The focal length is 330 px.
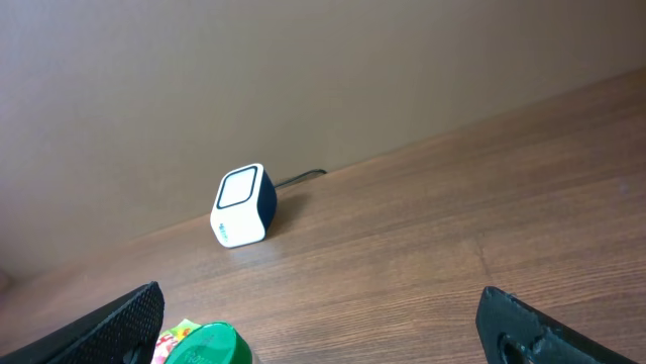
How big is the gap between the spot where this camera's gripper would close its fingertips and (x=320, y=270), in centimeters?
31.6

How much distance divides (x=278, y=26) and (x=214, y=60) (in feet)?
0.409

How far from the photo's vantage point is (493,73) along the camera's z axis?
0.538 metres

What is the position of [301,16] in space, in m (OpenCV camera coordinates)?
(-0.030, -0.259, 0.516)

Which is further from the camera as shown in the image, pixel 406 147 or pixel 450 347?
pixel 406 147

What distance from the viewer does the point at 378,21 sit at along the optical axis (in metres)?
0.513

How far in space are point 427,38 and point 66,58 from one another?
0.622 metres

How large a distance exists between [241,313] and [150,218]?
1.494 ft

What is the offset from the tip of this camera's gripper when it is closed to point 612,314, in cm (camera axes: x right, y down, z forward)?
(20.9, 6.1, 13.7)

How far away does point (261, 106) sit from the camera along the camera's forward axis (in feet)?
1.949

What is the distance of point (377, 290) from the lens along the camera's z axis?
339 millimetres

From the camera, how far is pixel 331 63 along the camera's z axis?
0.548m

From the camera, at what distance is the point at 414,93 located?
0.563 metres

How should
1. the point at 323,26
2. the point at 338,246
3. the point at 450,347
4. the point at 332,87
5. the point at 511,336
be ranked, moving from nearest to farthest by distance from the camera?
the point at 511,336 < the point at 450,347 < the point at 338,246 < the point at 323,26 < the point at 332,87

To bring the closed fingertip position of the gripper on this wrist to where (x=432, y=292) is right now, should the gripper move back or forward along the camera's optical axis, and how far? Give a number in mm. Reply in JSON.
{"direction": "forward", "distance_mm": 214}

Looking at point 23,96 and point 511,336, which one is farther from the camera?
point 23,96

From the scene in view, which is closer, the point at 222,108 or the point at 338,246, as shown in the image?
the point at 338,246

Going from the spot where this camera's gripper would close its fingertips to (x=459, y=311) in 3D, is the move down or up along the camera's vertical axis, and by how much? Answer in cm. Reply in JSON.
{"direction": "down", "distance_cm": 7.8}

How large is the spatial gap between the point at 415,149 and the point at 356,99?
0.444ft

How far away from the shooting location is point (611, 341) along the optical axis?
8.62 inches

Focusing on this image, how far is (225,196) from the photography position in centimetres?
55.0

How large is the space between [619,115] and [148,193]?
32.32 inches

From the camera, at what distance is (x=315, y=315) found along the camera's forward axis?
342 mm

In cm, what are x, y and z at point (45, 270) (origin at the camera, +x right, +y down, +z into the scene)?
(-69.7, 22.8, 82.5)

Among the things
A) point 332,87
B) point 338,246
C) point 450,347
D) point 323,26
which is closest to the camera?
point 450,347

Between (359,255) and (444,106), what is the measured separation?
1.070 feet

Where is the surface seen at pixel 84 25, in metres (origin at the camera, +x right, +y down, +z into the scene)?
(-0.395, -0.259, 0.543)
